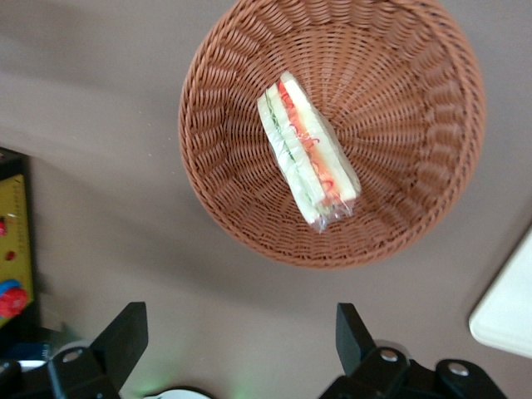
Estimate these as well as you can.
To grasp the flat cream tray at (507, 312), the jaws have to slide right.
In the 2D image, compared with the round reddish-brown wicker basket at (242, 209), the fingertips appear lower.
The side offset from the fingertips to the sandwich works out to 5 cm right.
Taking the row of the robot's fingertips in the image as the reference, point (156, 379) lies below it.
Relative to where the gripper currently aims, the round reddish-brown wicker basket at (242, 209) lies 2 cm left and 1 cm up.
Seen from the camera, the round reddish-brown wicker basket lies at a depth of 39 cm.
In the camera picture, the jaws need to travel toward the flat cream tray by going down.
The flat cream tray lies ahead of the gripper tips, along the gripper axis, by 23 cm.
